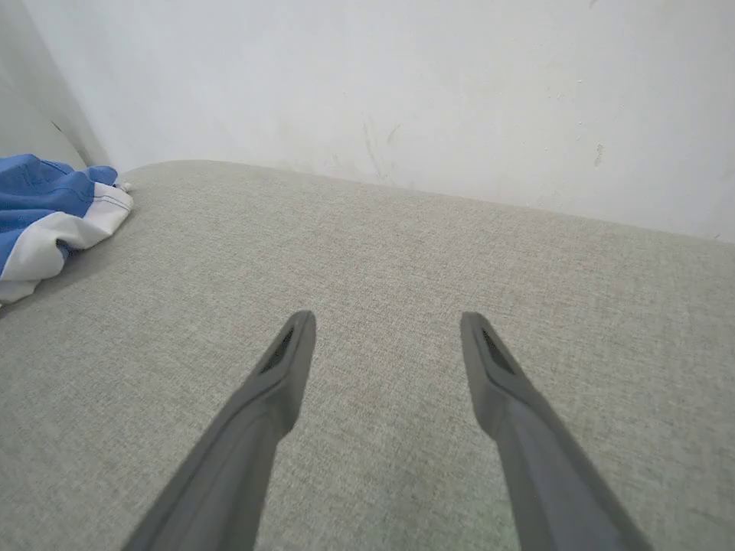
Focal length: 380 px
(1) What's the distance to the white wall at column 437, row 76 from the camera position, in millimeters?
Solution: 377 millimeters
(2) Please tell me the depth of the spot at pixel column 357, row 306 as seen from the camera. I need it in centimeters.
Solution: 19.0 centimeters
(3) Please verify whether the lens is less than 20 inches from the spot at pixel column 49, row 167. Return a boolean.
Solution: true
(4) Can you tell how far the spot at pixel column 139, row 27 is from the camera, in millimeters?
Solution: 562 millimeters
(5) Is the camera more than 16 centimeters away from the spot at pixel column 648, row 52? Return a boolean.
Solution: true
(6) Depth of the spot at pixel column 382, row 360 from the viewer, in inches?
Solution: 6.3 inches
